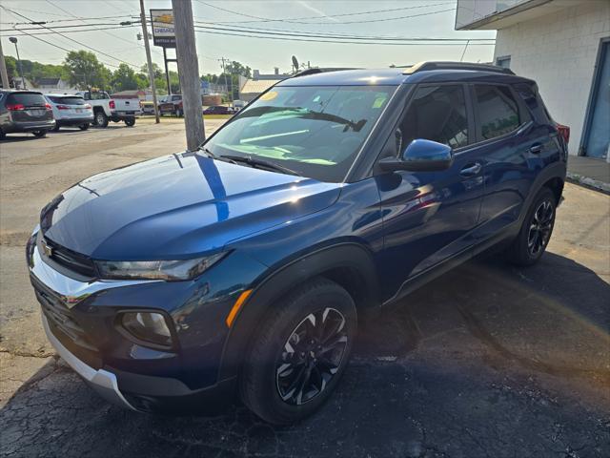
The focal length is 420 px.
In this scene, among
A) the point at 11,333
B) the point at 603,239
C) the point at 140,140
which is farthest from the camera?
the point at 140,140

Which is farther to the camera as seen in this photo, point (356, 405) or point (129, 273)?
point (356, 405)

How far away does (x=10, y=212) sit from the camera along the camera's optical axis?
624 centimetres

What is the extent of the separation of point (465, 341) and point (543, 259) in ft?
6.99

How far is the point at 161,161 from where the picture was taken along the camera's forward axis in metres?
3.04

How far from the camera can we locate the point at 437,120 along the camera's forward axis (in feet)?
9.65

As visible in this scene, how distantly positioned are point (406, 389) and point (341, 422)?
1.61ft

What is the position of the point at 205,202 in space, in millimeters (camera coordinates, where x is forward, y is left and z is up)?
(2094, 493, 130)

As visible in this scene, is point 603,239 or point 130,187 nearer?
point 130,187

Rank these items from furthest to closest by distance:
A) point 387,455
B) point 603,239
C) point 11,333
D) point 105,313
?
point 603,239, point 11,333, point 387,455, point 105,313

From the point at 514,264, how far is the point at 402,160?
2.49 m

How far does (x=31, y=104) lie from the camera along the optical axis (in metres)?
15.4

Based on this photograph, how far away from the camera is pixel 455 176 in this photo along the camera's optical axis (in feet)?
9.46

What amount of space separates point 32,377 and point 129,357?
4.63ft

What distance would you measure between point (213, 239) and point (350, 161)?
1.00m

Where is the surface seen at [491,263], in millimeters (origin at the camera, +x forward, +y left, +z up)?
(4391, -1934, -361)

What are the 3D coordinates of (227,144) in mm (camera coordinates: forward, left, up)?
(3164, 581, 631)

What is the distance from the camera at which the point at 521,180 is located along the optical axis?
11.8 ft

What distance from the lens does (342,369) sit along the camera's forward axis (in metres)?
2.45

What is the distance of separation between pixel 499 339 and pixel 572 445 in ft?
3.20

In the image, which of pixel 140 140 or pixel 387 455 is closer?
pixel 387 455

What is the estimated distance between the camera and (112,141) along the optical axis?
50.3 feet

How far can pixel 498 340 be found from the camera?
3080 millimetres
